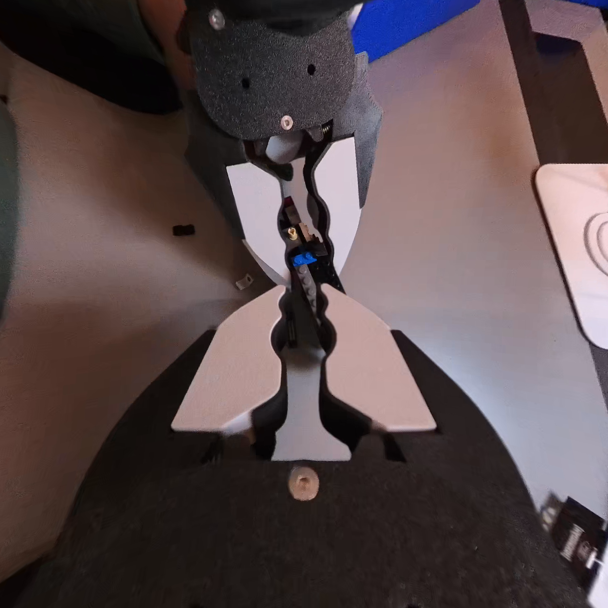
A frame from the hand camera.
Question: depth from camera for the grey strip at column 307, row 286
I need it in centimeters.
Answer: 16.6 cm

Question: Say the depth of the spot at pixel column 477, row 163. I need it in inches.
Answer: 11.8 in

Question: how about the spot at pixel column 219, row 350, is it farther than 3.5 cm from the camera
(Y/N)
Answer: Y

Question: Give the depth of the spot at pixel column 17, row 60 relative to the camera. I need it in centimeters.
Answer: 22.8 cm

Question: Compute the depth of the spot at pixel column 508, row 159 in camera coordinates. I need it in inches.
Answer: 12.2 in

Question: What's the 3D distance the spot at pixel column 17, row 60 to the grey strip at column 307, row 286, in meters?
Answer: 0.336 m

